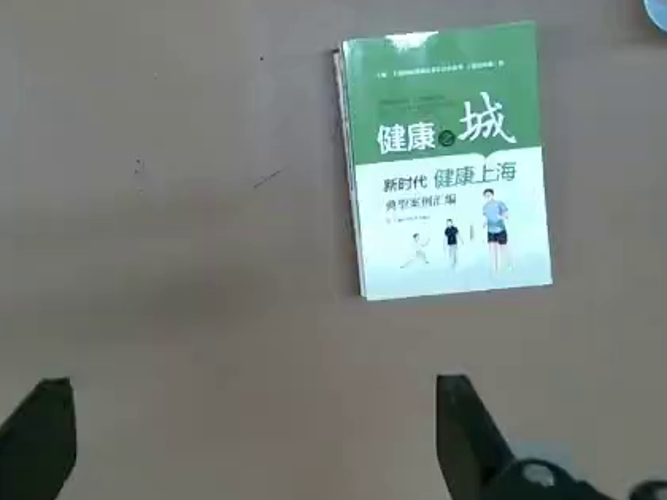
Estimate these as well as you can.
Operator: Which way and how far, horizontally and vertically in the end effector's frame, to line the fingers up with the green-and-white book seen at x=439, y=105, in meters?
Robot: Move 0.137 m to the right and 0.061 m up.
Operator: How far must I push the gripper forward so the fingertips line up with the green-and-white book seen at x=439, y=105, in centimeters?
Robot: Something like 40.7 cm.
